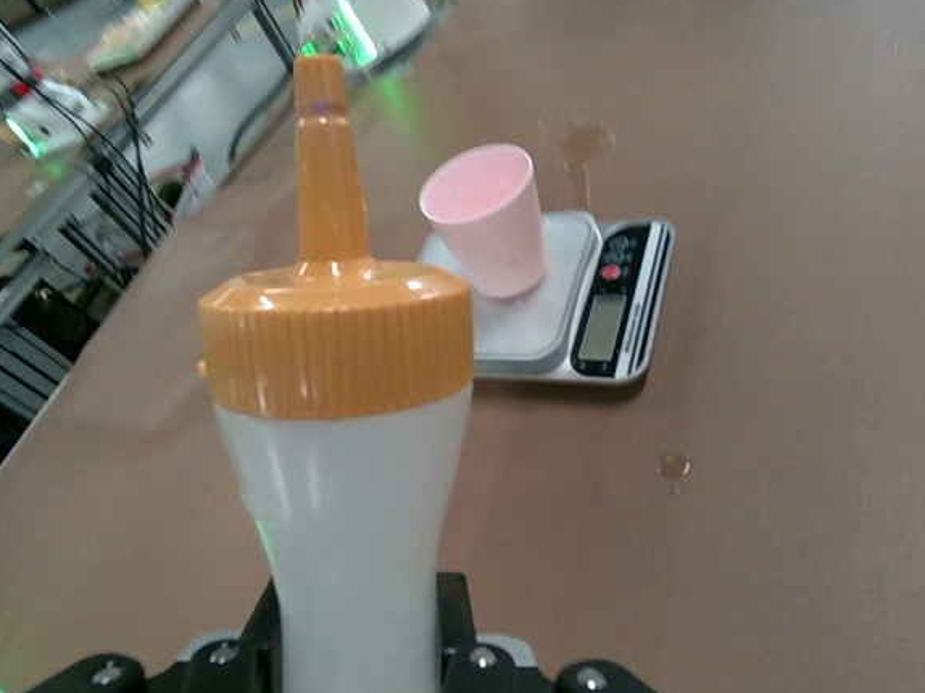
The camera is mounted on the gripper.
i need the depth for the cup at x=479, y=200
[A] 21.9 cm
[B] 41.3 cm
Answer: B
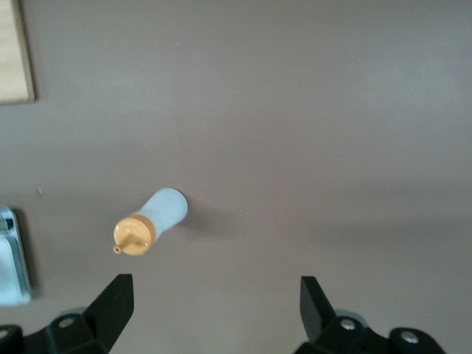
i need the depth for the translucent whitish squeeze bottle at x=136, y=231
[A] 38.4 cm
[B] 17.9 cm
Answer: A
